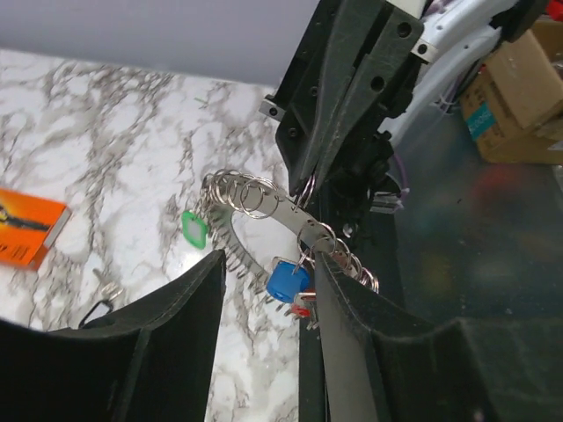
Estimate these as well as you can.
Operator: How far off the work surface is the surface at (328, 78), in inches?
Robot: Approximately 14.2 in.
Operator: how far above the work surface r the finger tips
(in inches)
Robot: Approximately 13.4 in.
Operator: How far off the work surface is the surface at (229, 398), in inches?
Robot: Approximately 0.0 in.
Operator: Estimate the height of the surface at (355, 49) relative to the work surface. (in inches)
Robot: Approximately 14.6 in.
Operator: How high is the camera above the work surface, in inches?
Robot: Approximately 18.8 in.
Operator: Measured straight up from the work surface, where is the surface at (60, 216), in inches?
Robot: Approximately 0.9 in.
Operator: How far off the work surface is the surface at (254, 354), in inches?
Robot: Approximately 0.0 in.
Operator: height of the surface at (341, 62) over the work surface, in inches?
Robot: Approximately 14.4 in.
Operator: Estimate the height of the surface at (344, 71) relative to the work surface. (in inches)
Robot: Approximately 14.3 in.
